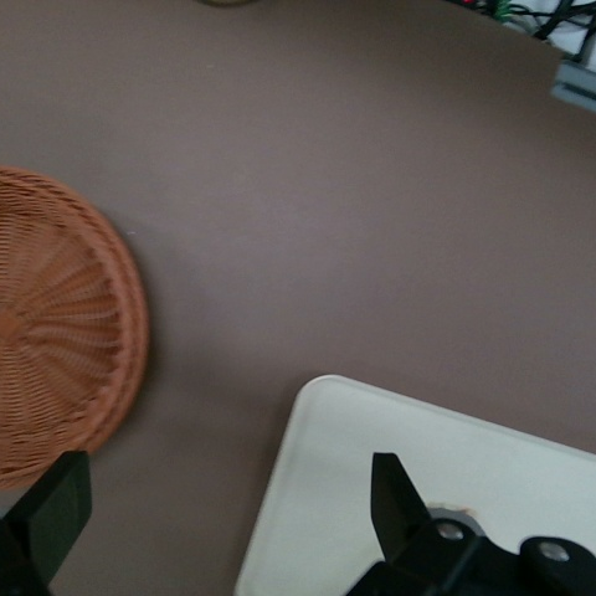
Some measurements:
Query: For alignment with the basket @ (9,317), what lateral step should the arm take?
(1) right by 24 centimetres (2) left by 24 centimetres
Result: 2
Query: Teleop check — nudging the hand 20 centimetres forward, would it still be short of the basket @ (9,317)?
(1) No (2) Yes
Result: 2
